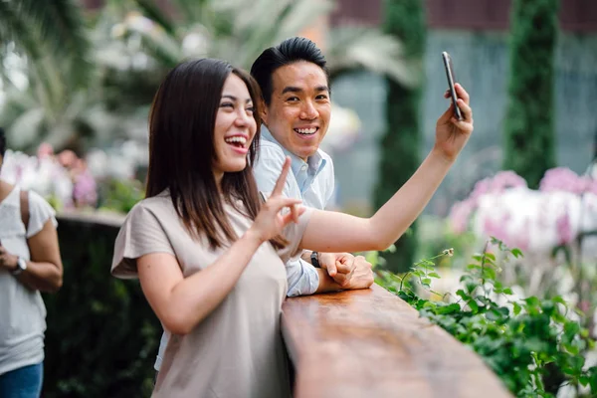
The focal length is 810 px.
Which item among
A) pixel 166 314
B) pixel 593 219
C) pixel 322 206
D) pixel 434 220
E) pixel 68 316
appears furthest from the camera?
pixel 434 220

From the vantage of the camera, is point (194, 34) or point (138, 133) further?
point (138, 133)

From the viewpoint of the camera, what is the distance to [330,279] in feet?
8.45

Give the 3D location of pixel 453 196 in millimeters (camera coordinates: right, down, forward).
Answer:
(4931, -79, 25734)

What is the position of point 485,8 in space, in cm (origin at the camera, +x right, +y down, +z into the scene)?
(684, -699, 2961)

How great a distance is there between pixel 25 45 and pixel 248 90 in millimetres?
5522

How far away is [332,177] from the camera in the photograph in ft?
9.96

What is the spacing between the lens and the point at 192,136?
215 centimetres

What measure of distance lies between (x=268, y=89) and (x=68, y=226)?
356cm

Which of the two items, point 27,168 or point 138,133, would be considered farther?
point 138,133

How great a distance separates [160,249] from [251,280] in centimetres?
25

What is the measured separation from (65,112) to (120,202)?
13.1m

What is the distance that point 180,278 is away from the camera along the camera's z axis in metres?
1.97

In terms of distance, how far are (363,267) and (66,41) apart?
471 centimetres

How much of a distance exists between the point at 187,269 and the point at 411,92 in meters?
15.3

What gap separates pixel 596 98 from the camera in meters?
30.7

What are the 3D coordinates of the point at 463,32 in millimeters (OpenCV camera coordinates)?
(6041, -6114, 29625)

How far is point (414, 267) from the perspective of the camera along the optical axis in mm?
2838

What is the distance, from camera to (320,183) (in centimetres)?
292

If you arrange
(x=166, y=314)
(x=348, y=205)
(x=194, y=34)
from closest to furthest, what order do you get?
(x=166, y=314) < (x=194, y=34) < (x=348, y=205)

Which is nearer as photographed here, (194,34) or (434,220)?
(194,34)

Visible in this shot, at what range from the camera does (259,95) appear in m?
2.33

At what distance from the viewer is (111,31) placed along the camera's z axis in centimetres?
1934
